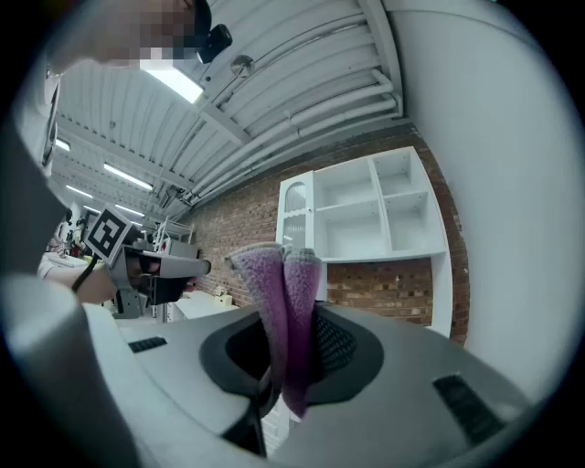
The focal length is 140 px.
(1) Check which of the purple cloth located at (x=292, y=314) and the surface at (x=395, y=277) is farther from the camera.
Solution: The surface at (x=395, y=277)
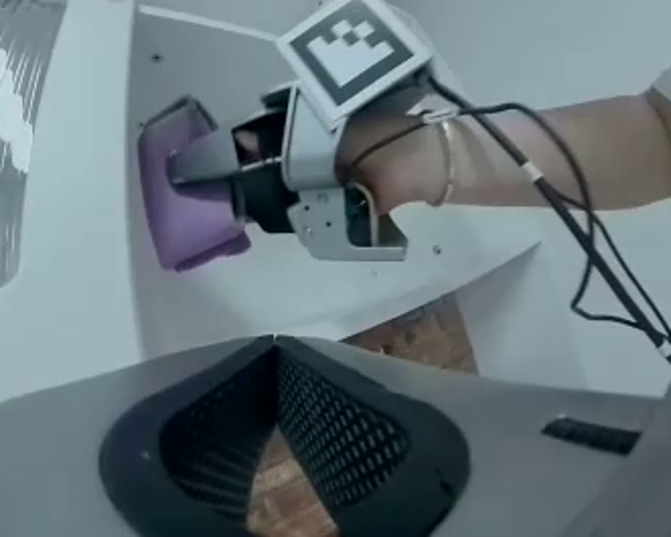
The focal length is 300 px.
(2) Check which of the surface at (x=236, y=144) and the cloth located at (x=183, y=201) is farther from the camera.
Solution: The cloth located at (x=183, y=201)
